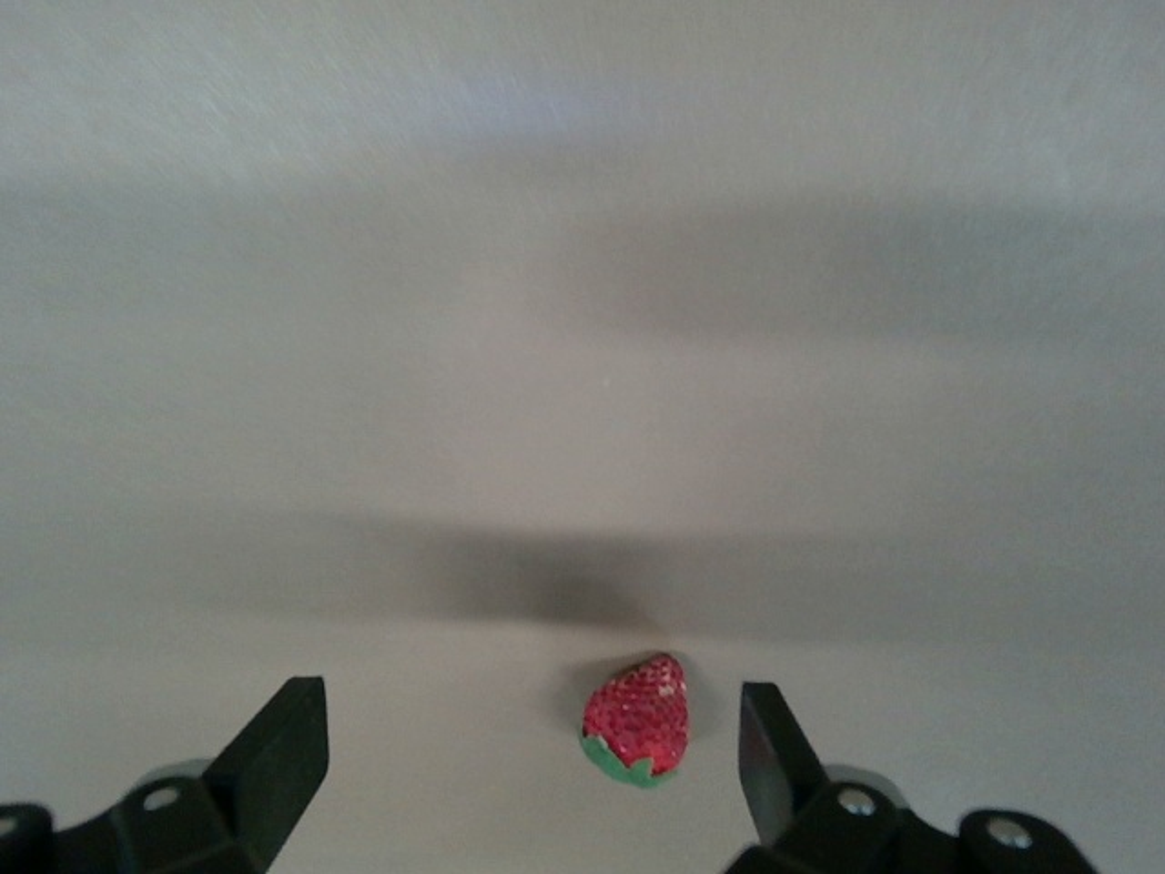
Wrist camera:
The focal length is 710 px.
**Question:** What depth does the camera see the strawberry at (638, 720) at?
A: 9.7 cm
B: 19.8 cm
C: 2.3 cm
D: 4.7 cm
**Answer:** B

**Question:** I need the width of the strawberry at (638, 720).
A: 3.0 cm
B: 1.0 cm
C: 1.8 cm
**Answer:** A

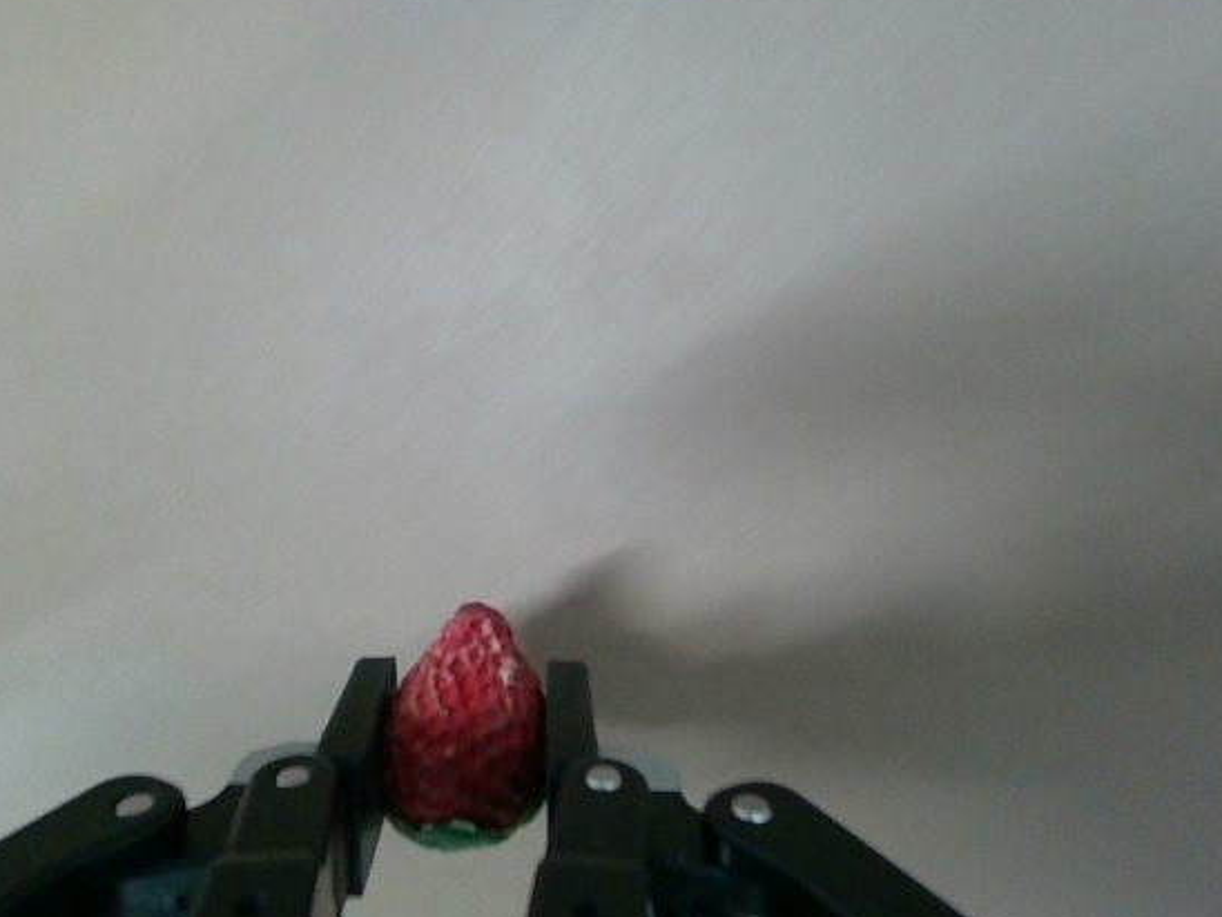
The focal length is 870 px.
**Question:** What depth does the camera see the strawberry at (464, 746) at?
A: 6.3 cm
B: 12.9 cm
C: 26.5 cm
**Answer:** B

